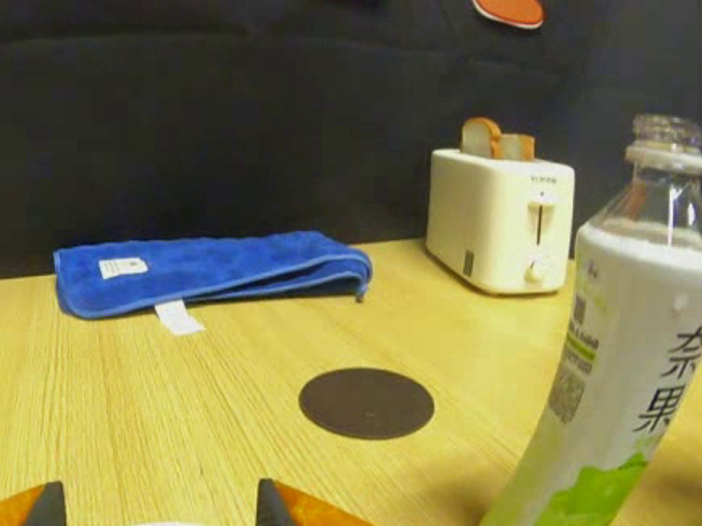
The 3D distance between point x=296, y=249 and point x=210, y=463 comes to 14.1 in.
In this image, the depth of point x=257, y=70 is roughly 22.8 in.
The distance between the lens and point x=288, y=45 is 22.9 in.
